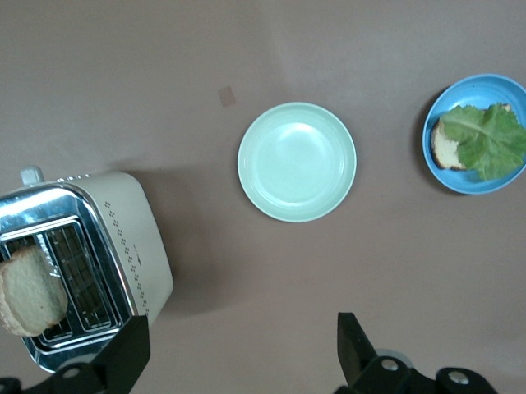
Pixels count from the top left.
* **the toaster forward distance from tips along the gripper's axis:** 9 in
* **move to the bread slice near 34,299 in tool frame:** left: 11 in, down: 3 in and forward: 8 in
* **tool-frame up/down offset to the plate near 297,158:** up: 4 in
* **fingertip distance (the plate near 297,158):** 16 in
